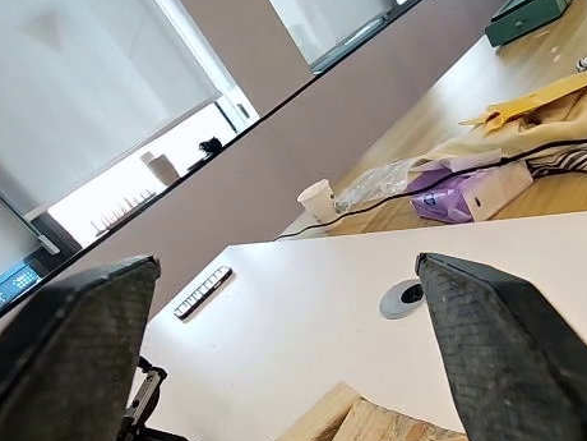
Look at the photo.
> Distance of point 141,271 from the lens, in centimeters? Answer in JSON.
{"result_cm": 8.7}
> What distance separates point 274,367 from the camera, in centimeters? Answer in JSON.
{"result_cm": 46.5}
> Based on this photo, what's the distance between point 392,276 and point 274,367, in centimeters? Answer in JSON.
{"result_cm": 18.4}
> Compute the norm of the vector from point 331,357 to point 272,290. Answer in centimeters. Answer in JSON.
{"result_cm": 27.1}
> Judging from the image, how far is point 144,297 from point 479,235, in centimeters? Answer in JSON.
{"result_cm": 43.7}
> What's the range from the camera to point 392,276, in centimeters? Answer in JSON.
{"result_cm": 48.3}
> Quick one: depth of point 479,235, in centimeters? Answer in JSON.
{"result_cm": 44.9}
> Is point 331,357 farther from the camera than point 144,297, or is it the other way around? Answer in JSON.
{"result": "point 331,357"}
